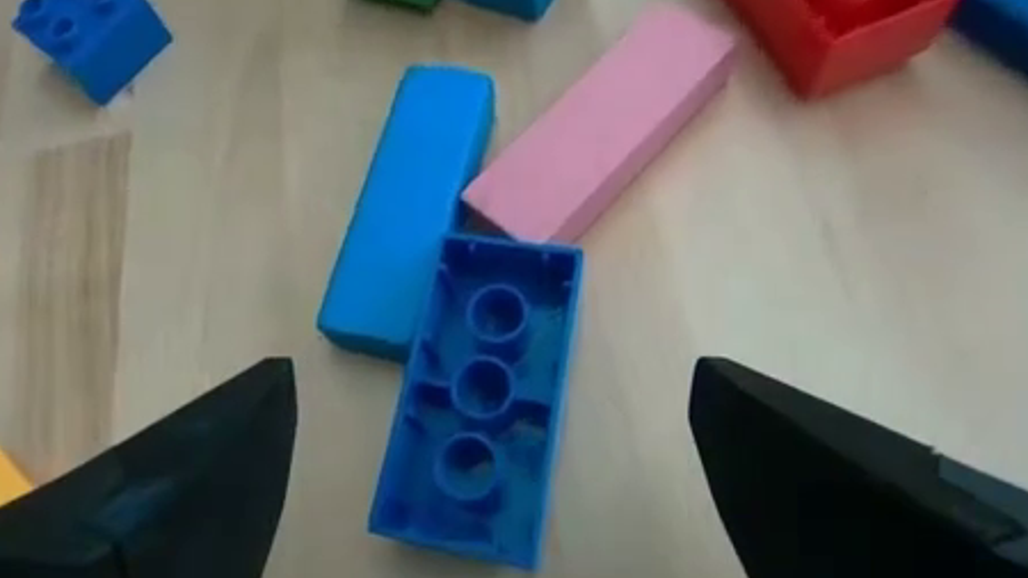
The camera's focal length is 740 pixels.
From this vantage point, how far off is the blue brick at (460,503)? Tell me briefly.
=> The depth of the blue brick at (460,503) is 14.0 cm.
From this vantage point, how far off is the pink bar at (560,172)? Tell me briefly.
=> The depth of the pink bar at (560,172) is 17.4 cm.
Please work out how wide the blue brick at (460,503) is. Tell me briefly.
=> To fit around the blue brick at (460,503), the fingers should spread 3.2 cm.
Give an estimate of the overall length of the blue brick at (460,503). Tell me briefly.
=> The actual length of the blue brick at (460,503) is close to 6.3 cm.
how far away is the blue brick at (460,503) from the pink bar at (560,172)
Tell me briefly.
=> The distance from the pink bar at (560,172) to the blue brick at (460,503) is 7.9 cm.
